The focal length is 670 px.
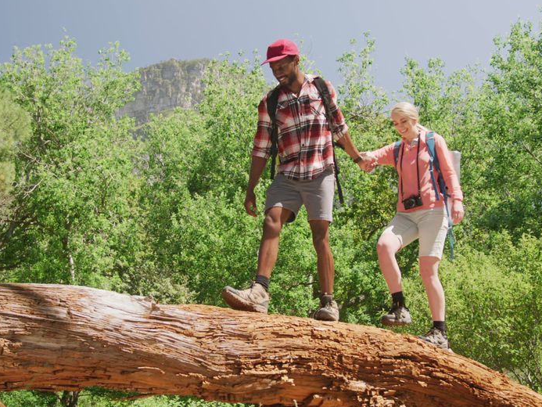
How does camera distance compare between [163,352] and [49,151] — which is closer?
[163,352]

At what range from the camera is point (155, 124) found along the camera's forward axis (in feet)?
108

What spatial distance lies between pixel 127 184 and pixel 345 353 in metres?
21.6

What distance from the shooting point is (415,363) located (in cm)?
483

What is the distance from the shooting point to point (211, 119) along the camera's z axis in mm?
27299

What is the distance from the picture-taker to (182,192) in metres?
26.4

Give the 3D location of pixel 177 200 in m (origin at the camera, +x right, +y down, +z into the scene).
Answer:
(-3.68, -0.11, 26.37)

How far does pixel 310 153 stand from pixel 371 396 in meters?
1.87

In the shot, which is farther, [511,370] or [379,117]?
[379,117]

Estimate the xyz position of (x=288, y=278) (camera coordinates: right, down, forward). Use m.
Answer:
(0.51, 2.22, 19.91)

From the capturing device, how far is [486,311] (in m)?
15.5

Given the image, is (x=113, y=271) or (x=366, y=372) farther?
(x=113, y=271)

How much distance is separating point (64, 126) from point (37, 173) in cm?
364

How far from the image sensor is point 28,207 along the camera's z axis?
23.5m

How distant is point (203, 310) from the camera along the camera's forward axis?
4.77 m

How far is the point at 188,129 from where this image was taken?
31323mm

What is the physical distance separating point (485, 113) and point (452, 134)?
4.52 feet

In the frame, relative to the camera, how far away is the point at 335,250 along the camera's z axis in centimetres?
2091

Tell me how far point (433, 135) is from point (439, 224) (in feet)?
2.40

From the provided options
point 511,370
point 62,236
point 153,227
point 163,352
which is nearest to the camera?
point 163,352

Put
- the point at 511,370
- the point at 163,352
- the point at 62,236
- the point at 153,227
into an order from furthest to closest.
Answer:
the point at 153,227 > the point at 62,236 > the point at 511,370 > the point at 163,352

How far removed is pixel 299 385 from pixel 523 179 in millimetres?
21844

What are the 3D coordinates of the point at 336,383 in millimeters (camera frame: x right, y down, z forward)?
(466, 1279, 4754)
